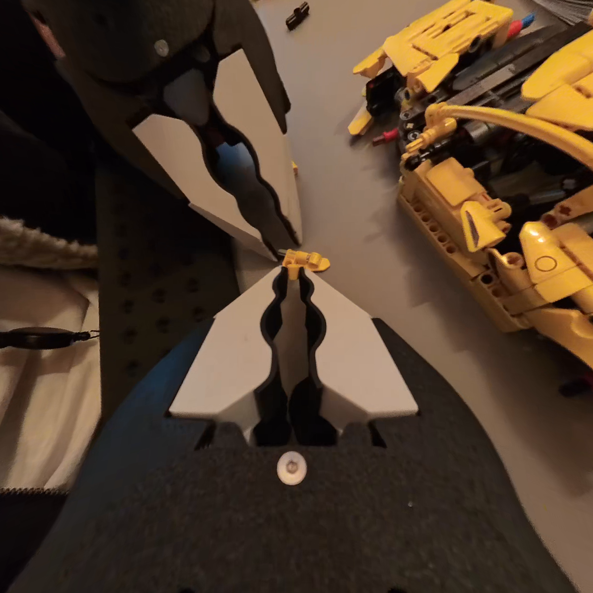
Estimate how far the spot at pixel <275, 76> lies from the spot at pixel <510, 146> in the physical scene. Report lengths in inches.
Somewhere around 4.7 inches.

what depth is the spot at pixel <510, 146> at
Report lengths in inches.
About 4.6 inches from the camera.

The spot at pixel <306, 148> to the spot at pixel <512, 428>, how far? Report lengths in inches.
Roughly 8.6 inches in a straight line.

